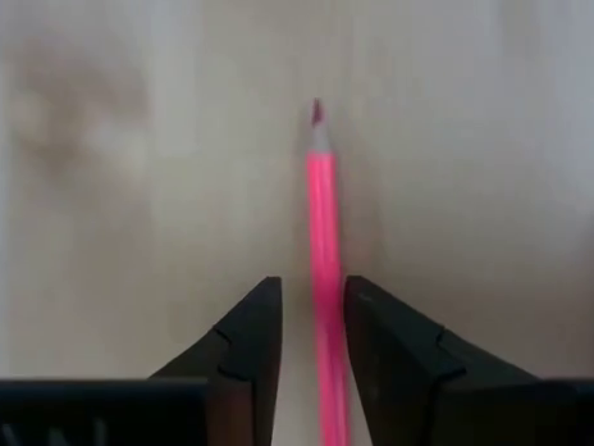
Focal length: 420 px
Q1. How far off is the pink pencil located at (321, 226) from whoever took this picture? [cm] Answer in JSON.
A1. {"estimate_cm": 10.9}

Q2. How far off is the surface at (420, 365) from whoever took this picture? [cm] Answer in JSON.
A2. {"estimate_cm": 6.2}

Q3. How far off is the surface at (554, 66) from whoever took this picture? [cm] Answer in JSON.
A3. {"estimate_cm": 10.6}

